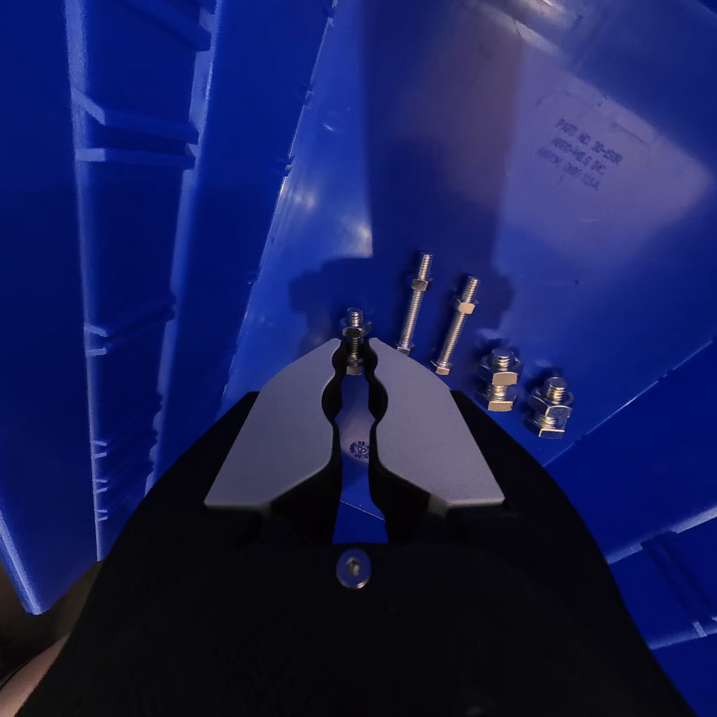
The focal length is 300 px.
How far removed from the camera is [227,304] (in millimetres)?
129

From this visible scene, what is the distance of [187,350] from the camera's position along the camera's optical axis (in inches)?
4.65

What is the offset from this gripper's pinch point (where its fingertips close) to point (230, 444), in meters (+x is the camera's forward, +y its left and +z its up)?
(-0.068, 0.032, -0.029)

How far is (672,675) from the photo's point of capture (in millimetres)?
98

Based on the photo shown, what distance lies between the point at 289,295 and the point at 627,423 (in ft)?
0.552

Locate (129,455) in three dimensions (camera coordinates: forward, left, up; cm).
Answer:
(12.0, 9.1, -3.9)

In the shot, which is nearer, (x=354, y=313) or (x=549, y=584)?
(x=549, y=584)

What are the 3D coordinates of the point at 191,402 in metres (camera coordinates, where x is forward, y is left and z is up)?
(0.147, 0.081, -0.022)

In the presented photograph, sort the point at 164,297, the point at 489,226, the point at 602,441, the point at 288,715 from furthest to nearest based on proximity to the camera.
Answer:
the point at 602,441 > the point at 489,226 > the point at 164,297 > the point at 288,715

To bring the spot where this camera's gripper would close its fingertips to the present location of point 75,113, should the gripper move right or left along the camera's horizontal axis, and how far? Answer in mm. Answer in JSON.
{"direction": "left", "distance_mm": 45}

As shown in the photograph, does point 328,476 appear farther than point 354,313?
No

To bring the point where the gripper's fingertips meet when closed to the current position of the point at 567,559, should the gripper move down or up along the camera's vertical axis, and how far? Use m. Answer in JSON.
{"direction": "down", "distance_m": 0.043}

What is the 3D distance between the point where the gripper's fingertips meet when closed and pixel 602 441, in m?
0.129

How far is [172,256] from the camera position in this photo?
0.280 feet

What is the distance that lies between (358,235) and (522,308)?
7.6 centimetres

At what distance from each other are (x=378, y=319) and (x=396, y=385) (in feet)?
0.167

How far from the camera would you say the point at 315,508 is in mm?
72

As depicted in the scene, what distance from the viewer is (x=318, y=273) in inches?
5.32

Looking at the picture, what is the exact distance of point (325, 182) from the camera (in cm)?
11.6

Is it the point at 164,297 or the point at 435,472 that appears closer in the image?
the point at 435,472

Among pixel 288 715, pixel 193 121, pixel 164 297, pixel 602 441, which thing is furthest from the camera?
pixel 602 441

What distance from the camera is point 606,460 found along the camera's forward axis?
14.1 cm

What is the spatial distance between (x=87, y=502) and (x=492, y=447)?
14.2 centimetres

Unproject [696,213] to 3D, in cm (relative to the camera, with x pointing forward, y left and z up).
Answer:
(10.3, -11.6, 5.0)

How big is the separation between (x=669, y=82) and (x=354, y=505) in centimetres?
24.6

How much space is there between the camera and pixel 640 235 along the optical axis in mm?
109
